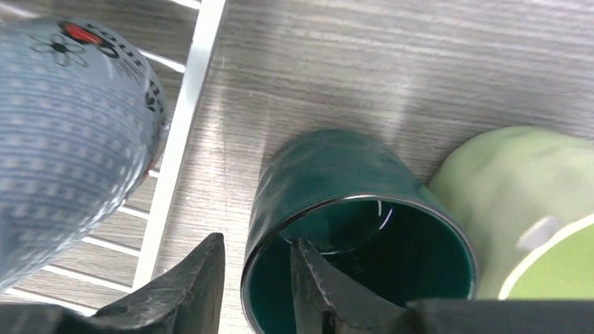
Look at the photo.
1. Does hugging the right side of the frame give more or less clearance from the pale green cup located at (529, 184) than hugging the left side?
less
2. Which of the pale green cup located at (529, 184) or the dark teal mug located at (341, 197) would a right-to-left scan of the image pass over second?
the dark teal mug
